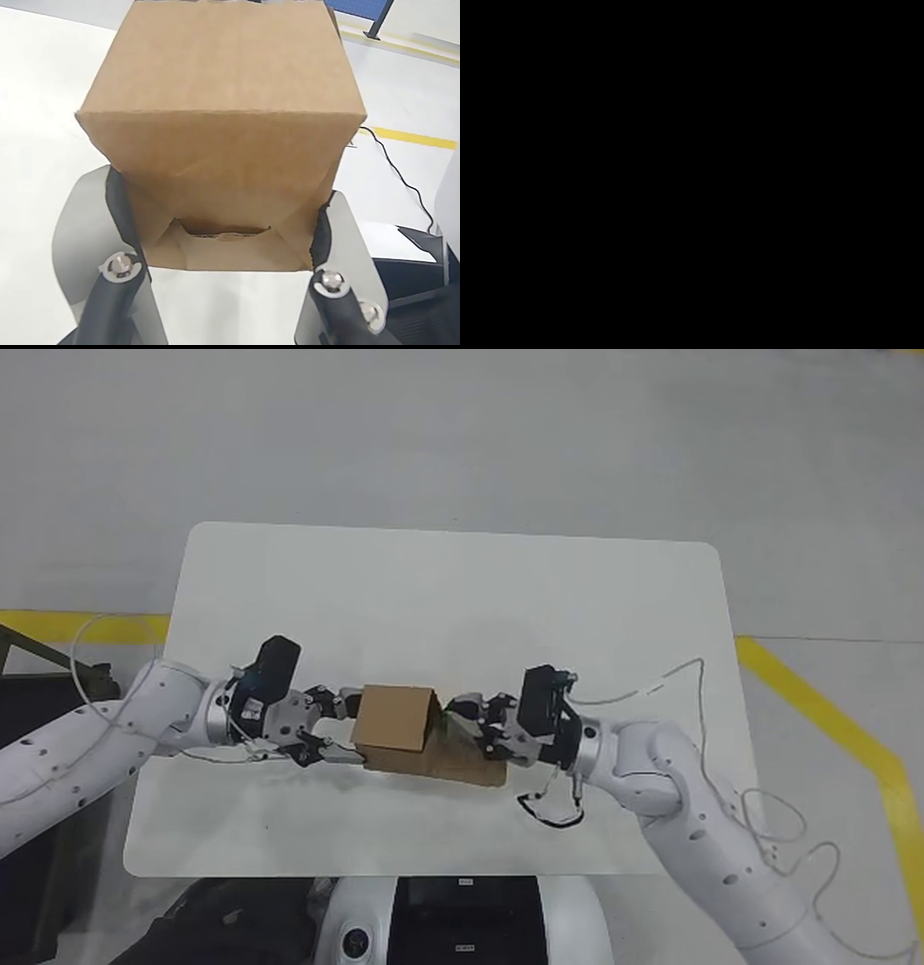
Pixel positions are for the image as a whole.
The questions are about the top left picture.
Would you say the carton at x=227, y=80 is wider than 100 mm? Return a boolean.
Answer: false
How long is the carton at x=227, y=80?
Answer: about 107 mm
